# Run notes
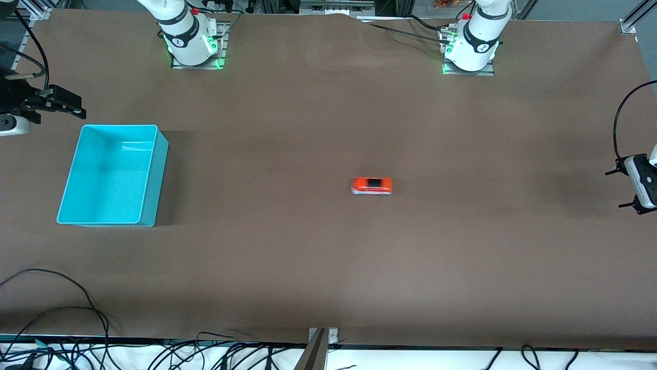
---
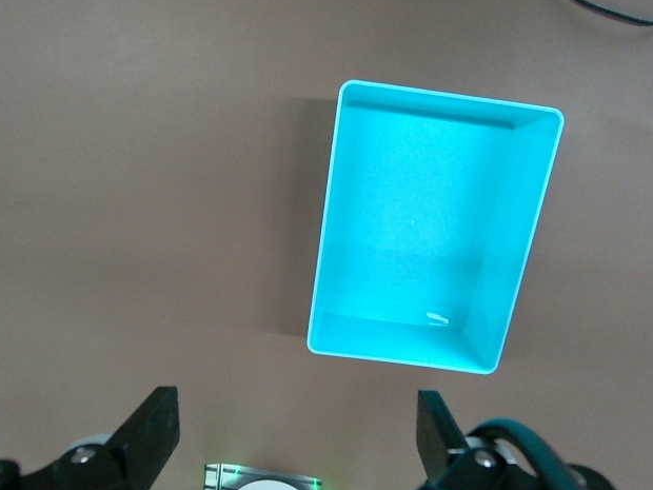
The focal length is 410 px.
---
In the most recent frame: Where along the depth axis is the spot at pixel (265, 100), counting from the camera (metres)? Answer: 0.528
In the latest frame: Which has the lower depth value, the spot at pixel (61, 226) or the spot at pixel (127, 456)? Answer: spot at pixel (127, 456)
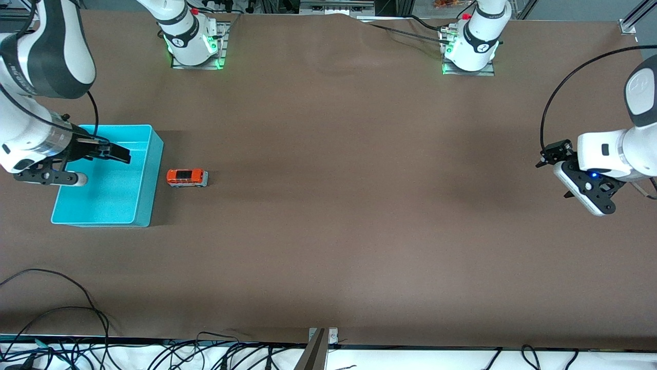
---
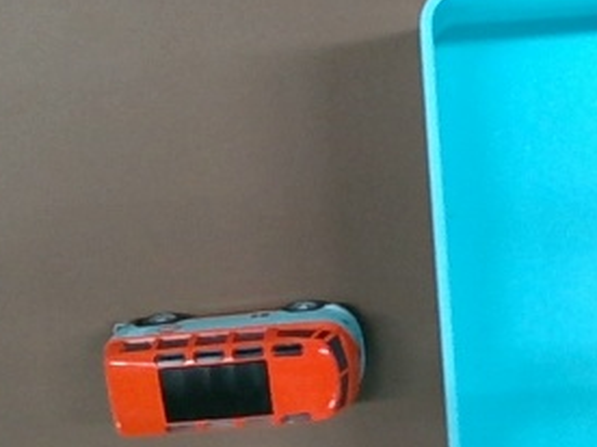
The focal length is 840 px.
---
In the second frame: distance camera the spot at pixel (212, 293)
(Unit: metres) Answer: 0.599
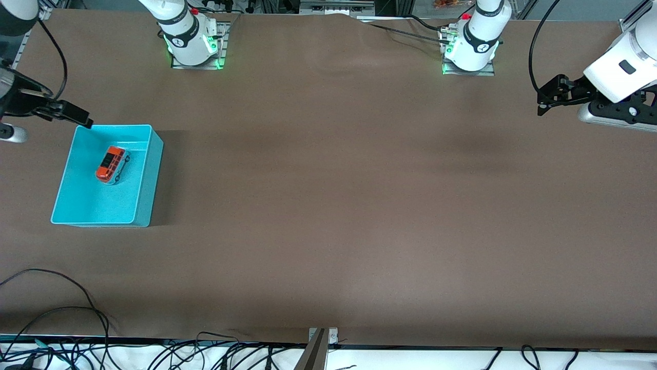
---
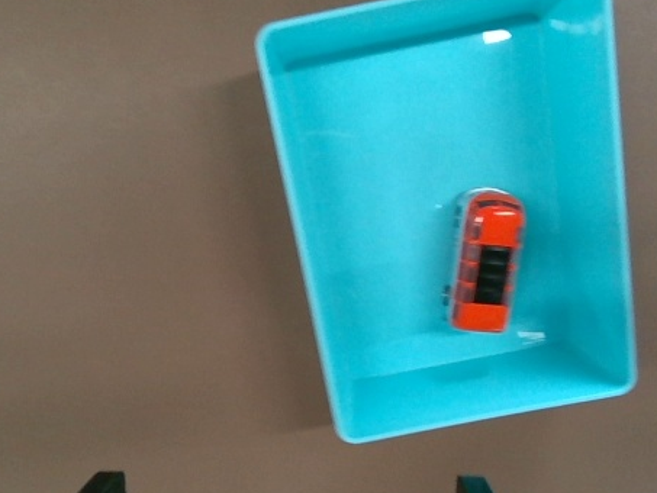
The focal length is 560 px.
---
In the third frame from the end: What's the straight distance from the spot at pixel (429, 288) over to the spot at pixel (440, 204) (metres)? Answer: 0.106
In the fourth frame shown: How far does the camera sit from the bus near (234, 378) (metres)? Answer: 0.389
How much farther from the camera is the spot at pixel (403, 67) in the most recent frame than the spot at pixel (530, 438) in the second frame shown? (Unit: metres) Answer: 0.373
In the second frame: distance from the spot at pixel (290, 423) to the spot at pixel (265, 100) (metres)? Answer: 0.491
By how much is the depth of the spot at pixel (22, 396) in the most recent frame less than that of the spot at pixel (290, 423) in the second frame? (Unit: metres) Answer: 0.111
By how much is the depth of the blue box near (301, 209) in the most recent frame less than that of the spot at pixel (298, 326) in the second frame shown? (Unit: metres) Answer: 0.171
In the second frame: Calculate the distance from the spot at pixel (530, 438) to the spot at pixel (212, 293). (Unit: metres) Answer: 0.535
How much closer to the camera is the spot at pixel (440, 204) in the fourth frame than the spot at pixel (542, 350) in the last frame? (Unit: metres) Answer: 0.191
